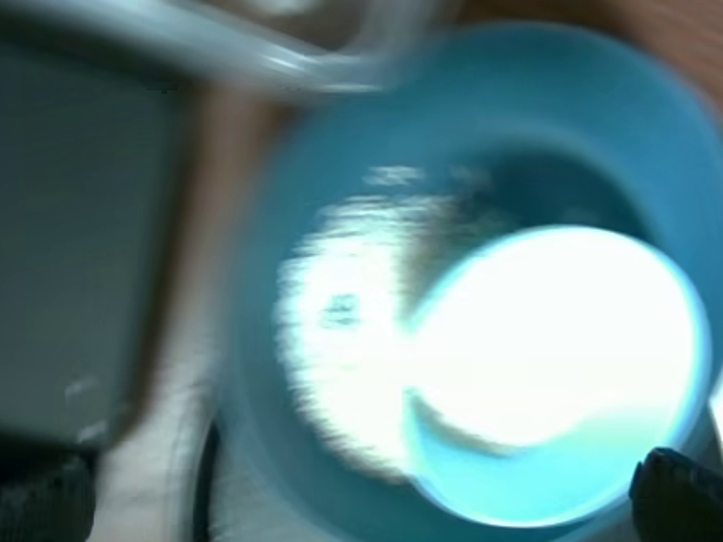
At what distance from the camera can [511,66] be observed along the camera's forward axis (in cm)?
20.8

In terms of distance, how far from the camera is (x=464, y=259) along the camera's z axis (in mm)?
237

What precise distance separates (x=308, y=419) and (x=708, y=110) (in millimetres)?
231

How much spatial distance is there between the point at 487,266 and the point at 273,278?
81 mm

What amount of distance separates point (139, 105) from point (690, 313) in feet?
0.778

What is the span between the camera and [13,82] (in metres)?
0.233

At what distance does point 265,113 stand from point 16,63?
0.103 metres

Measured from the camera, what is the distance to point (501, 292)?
0.719 ft

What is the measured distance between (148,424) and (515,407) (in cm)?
16.1

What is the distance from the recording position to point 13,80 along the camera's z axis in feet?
0.766

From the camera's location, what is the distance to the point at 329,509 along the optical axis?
0.212 m

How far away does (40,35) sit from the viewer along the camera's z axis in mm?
233

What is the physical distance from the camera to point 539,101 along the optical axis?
21.9 cm

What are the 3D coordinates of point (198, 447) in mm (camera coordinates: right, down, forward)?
(-73, 79, 251)

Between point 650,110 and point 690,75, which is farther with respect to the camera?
point 690,75

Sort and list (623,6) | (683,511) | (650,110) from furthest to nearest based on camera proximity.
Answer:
(623,6) → (650,110) → (683,511)

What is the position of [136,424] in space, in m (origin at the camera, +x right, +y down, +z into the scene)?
(-0.101, 0.069, 0.251)

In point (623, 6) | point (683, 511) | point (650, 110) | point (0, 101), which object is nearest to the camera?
point (683, 511)

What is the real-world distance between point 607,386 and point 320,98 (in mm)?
172

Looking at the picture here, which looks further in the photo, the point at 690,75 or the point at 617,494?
the point at 690,75

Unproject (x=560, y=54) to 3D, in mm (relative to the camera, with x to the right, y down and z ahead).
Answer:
(71, -77, 202)

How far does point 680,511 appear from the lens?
3.19 inches

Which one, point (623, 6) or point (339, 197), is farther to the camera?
point (623, 6)
